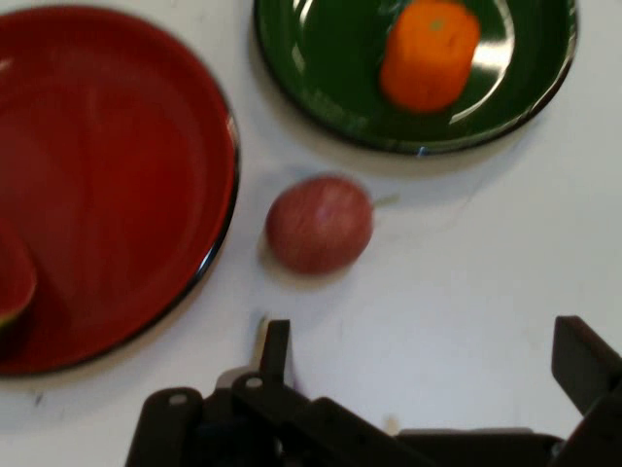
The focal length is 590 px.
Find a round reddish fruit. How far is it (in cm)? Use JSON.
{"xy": [319, 224], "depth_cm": 33.7}
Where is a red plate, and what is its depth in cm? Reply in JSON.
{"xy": [117, 174], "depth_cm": 39.8}
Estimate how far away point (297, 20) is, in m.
0.439
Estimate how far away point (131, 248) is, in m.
0.379
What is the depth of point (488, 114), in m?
0.409
